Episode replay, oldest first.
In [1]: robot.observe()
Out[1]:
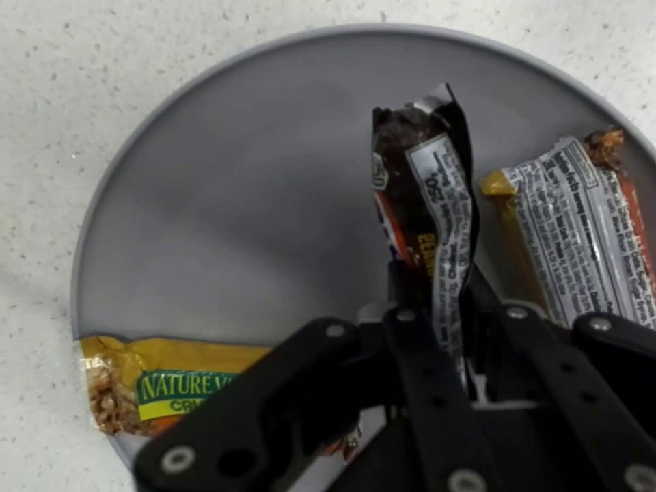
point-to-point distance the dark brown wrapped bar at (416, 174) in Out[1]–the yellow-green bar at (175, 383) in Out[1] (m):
0.137
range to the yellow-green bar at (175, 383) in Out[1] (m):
0.209
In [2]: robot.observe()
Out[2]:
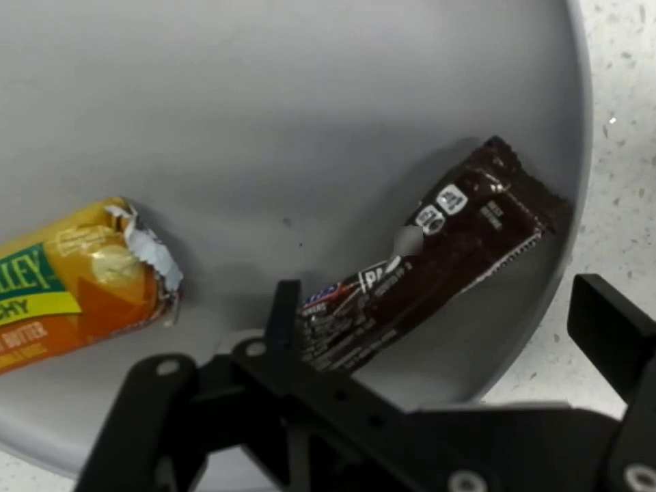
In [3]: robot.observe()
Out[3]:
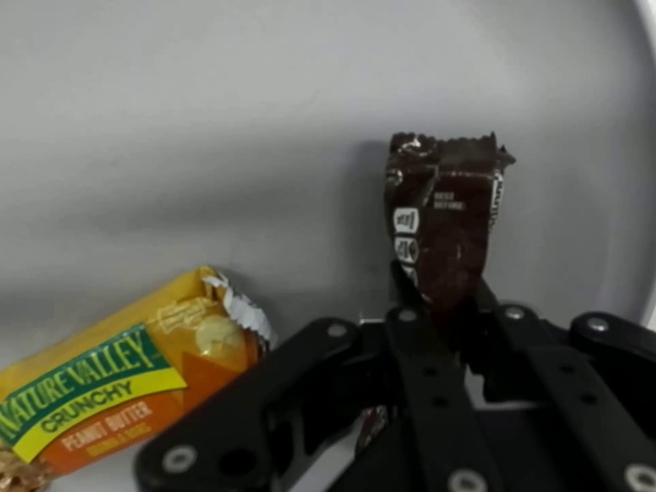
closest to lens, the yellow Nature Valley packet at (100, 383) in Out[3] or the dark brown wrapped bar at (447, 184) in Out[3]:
dark brown wrapped bar
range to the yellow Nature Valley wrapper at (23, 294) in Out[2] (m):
0.159
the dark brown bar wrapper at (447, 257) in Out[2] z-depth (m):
0.155
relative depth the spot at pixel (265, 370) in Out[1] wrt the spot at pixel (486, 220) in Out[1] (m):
-0.089
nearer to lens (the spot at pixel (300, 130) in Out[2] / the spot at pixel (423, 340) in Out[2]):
spot at pixel (300, 130) in Out[2]
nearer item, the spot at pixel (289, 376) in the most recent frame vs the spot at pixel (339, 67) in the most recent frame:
spot at pixel (289, 376) in the most recent frame
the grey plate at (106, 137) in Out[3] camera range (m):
0.157
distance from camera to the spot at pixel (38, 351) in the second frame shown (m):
0.168
